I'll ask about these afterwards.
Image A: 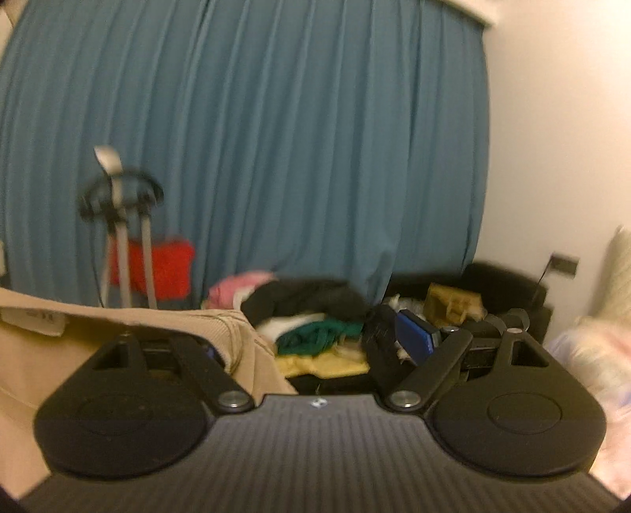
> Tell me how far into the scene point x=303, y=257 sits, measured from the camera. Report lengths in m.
1.35
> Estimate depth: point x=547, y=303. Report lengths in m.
1.13
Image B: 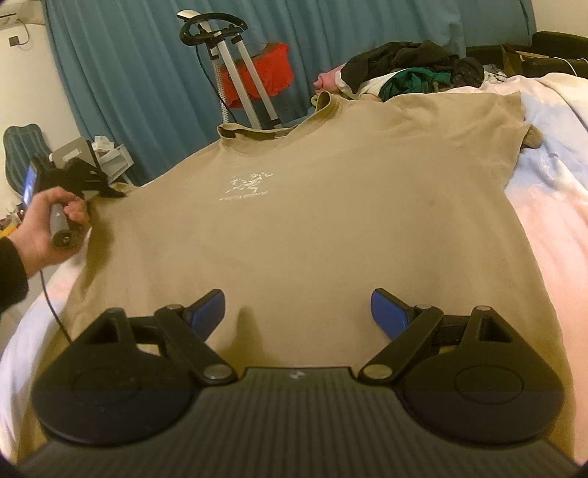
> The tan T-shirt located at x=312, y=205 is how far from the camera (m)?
0.22
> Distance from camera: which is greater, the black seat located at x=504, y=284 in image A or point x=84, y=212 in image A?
black seat located at x=504, y=284 in image A
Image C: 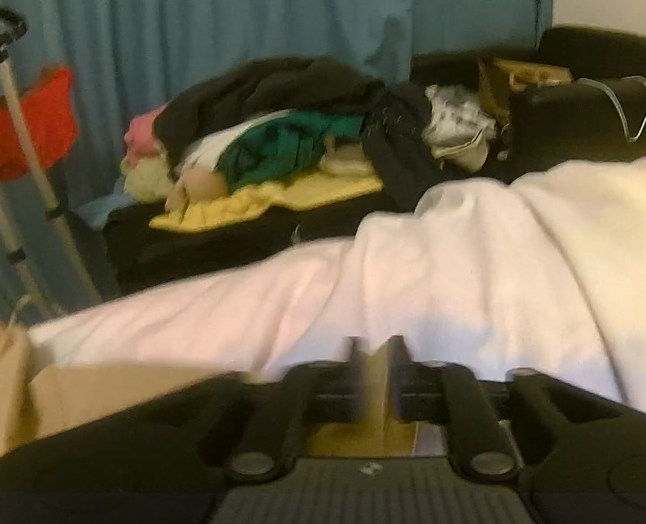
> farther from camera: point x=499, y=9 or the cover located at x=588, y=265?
point x=499, y=9
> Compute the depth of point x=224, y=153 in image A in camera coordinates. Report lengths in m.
1.19
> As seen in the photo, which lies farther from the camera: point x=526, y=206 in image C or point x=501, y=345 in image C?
point x=526, y=206 in image C
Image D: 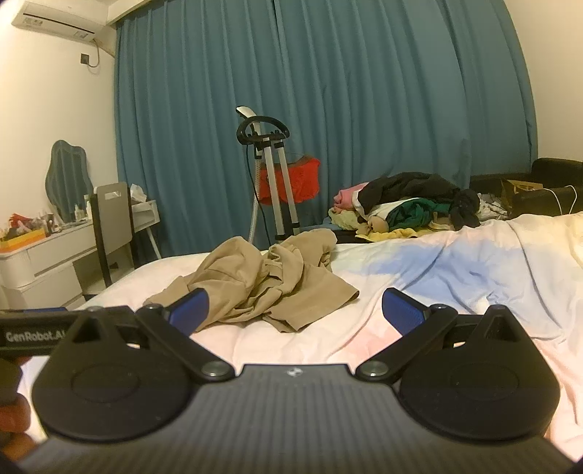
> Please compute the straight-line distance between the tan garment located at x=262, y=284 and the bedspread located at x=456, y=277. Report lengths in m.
0.33
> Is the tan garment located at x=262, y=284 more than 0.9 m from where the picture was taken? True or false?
False
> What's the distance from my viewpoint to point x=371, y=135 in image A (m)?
1.28
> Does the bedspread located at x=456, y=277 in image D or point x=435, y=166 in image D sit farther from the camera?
point x=435, y=166 in image D
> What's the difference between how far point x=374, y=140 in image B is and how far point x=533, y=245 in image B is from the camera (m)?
0.15
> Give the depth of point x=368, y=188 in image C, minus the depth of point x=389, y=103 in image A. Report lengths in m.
-0.50
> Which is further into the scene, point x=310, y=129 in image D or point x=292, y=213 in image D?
point x=310, y=129 in image D
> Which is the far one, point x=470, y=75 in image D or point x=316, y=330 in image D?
point x=470, y=75 in image D
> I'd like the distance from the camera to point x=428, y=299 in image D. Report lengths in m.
0.36
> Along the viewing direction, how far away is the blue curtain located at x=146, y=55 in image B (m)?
1.18
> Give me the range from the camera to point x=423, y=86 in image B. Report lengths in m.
0.83
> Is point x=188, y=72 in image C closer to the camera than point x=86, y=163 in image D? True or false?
True
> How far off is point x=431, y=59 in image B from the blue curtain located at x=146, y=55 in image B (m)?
1.50
